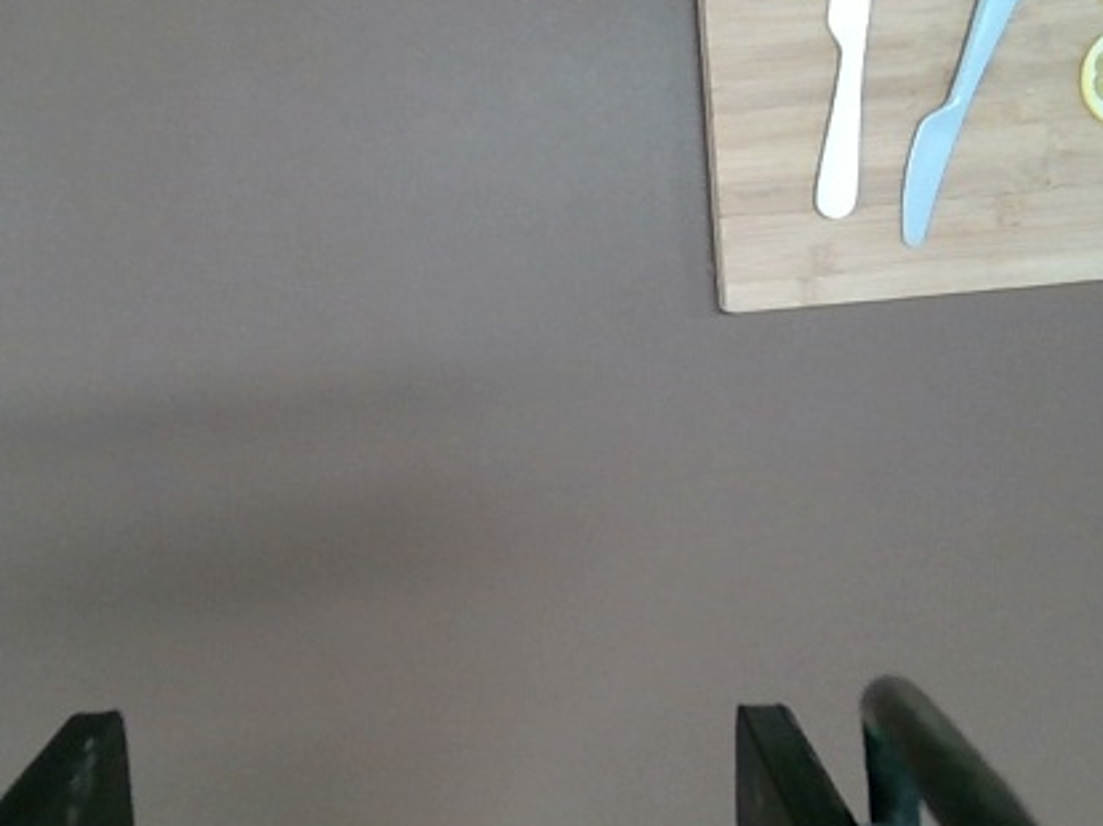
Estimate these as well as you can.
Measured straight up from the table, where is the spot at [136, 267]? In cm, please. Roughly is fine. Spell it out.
Zero centimetres.
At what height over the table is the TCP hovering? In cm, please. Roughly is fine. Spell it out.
Forty-four centimetres.
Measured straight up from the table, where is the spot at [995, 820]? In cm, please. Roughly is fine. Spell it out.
Fifty-one centimetres.
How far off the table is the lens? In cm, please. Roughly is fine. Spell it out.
Sixty centimetres.
